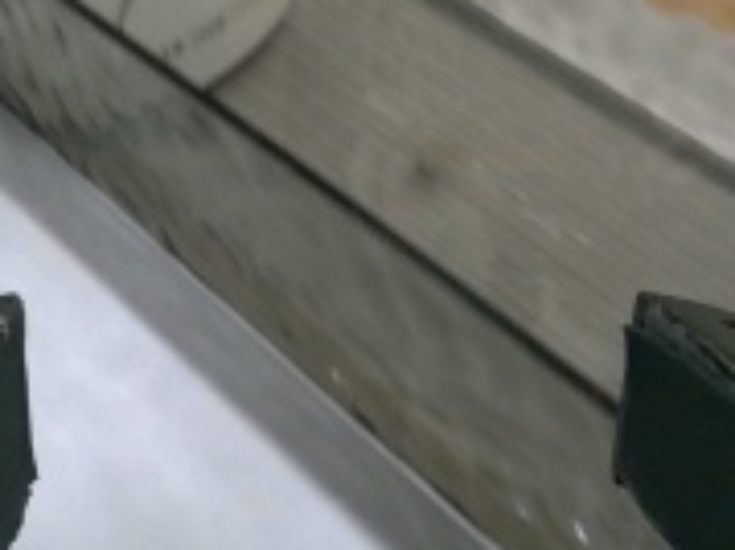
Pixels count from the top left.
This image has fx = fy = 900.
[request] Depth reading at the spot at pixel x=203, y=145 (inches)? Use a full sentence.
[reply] In camera coordinates, the spot at pixel x=203, y=145 has a depth of 7.6 inches.
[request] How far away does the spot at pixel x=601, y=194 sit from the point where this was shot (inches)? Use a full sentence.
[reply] The camera sees the spot at pixel x=601, y=194 at a depth of 11.0 inches.
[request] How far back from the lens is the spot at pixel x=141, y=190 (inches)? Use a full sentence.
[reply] The depth of the spot at pixel x=141, y=190 is 9.3 inches.
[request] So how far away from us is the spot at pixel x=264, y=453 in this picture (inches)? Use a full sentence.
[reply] The spot at pixel x=264, y=453 appears at a camera distance of 8.7 inches.
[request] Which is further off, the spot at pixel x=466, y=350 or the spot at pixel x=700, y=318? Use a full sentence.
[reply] Between the spot at pixel x=466, y=350 and the spot at pixel x=700, y=318, the more distant from the lens is the spot at pixel x=466, y=350.
